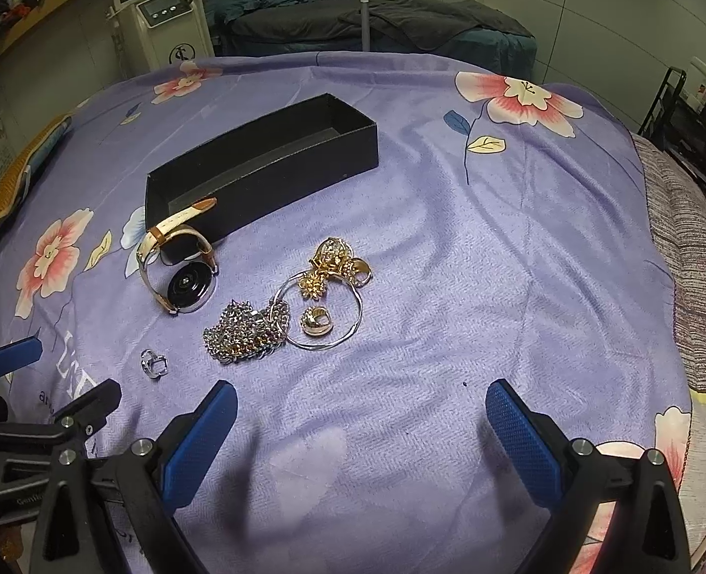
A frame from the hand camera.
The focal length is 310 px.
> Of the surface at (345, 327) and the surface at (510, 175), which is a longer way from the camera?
I'd go with the surface at (510, 175).
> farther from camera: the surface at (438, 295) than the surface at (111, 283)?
No.
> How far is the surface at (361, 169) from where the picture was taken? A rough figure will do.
It's roughly 248 mm from the lens.
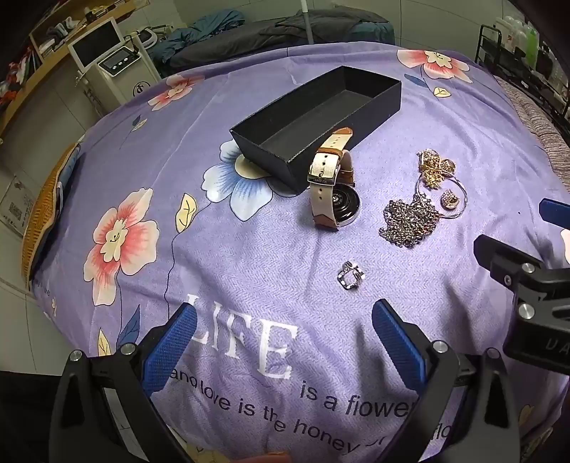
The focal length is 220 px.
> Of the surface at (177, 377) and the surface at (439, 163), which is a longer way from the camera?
I'd go with the surface at (439, 163).
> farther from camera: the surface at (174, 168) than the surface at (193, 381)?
Yes.
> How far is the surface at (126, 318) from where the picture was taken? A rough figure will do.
It's roughly 168 mm from the lens.
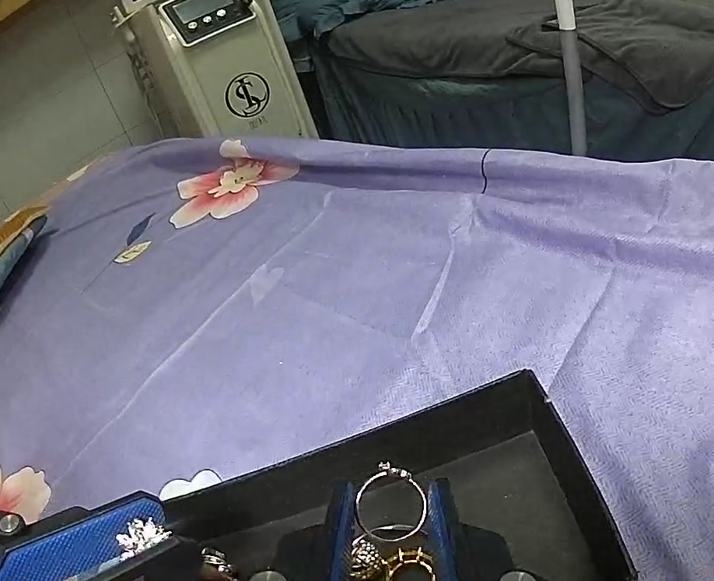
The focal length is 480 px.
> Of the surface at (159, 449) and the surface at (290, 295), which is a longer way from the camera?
I'd go with the surface at (290, 295).
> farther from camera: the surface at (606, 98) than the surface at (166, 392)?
Yes.
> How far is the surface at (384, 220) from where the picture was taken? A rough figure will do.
It's roughly 366 mm from the lens.
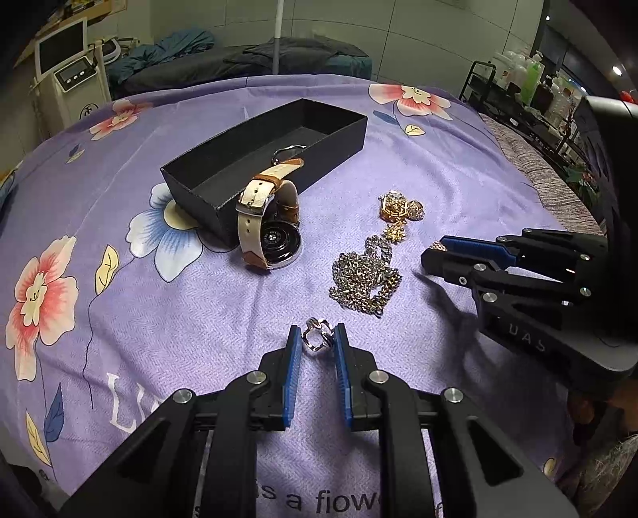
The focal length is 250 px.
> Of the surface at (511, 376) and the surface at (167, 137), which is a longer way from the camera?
I'd go with the surface at (167, 137).
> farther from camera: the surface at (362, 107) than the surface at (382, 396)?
Yes.
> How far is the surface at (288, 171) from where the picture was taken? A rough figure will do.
It's roughly 146 mm from the lens.
